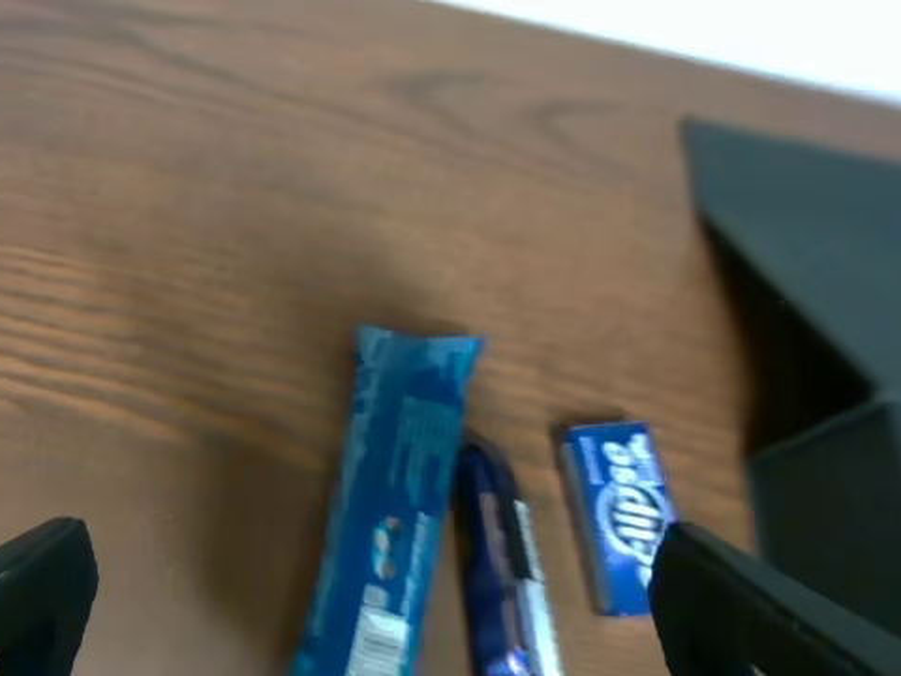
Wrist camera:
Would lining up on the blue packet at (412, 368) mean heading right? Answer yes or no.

yes

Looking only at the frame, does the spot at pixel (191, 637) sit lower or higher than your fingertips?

lower

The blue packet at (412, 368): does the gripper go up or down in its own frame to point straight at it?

down

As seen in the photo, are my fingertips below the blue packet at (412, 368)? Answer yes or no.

yes

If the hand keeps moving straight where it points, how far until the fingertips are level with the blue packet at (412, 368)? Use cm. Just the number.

15.0

